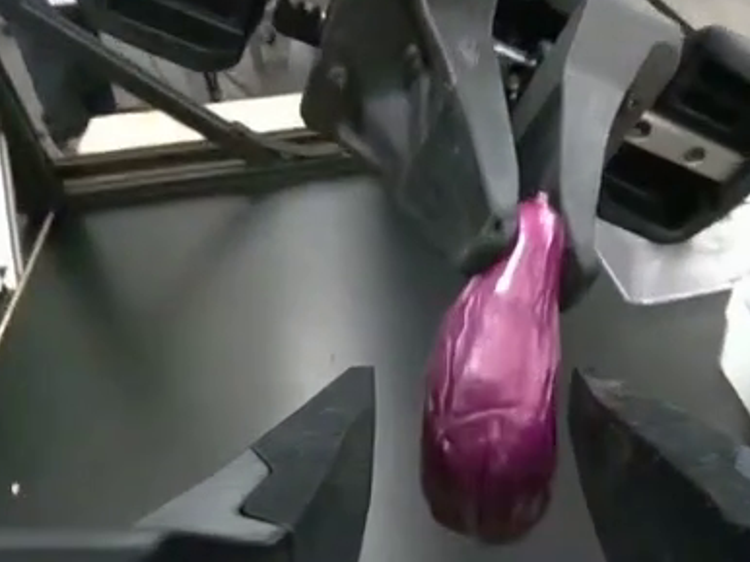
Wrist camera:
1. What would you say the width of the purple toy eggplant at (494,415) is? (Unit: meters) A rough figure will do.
0.02 meters
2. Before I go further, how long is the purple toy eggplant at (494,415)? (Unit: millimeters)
43 millimeters
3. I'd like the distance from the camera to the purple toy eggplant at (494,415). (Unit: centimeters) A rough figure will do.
9 centimeters
